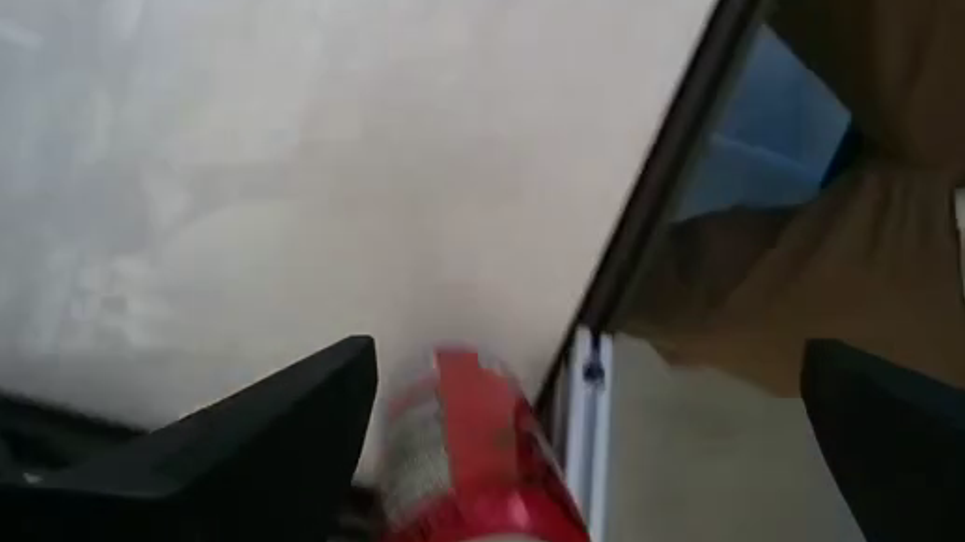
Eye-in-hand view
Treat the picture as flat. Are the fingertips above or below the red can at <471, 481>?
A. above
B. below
A
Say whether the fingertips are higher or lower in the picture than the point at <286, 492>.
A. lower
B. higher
B
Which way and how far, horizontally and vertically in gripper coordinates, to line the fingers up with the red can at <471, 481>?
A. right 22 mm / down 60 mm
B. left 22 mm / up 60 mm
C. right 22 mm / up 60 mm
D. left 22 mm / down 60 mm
D
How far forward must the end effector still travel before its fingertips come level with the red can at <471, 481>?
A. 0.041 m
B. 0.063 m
A
